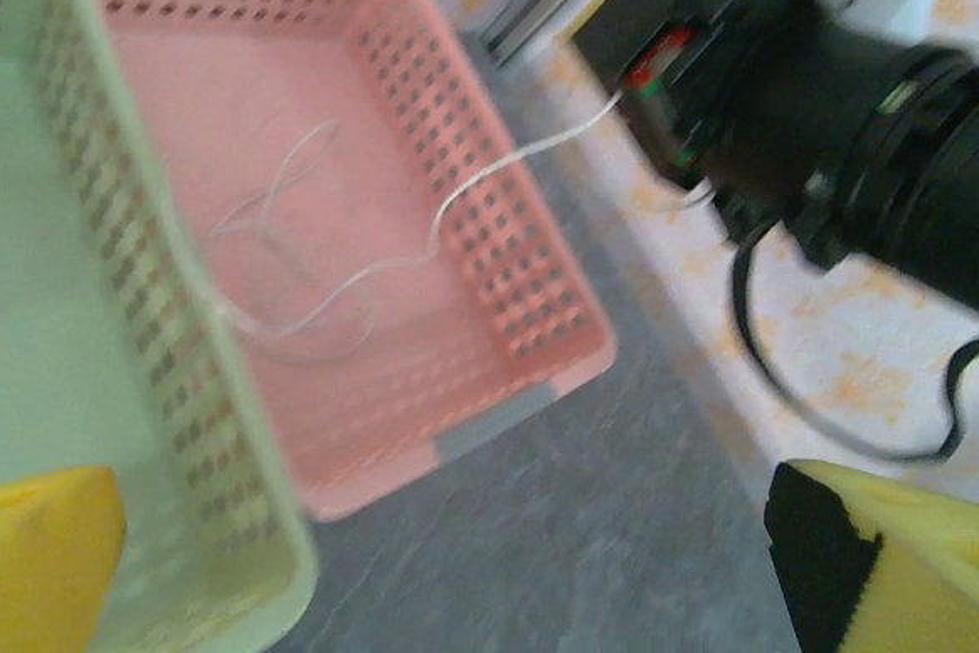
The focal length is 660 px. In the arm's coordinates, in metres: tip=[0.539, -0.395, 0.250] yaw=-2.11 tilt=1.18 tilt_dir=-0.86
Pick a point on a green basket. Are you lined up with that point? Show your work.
Green basket: pixel (123, 268)
Where the gripper would land if lowered vertically: (90, 633)
Gap right in the picture ≈ -0.031 m (as if seen from straight overhead; perspective puts the point's pixel right of the landing spot)
Gap up in the picture ≈ 0.130 m
Picture right, in the arm's axes = (cos(yaw), sin(yaw)) = (cos(-2.11), sin(-2.11)) = (-0.513, -0.858)
Picture up, in the arm's axes = (-sin(yaw), cos(yaw)) = (0.858, -0.513)
Move = gap right × picture right + gap up × picture up = -0.031 × (-0.513, -0.858) + 0.130 × (0.858, -0.513) = (0.127, -0.040) m
New position = tip + move = (0.539, -0.395) + (0.127, -0.040) = (0.666, -0.435) m
Distance to move = √(0.127² + (-0.040)²) = 0.133 m
Lined up (within 0.02 m)? 0.133 ≥ 0.02, so no
